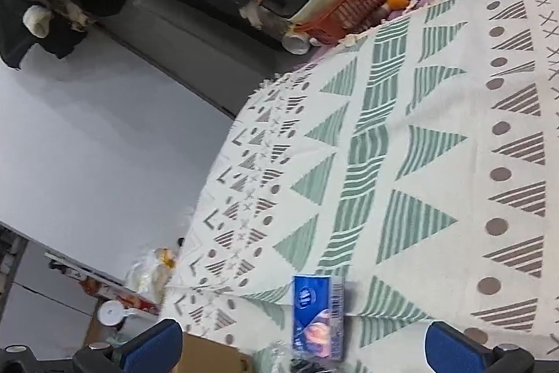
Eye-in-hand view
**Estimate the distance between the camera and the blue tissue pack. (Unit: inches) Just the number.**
12.5

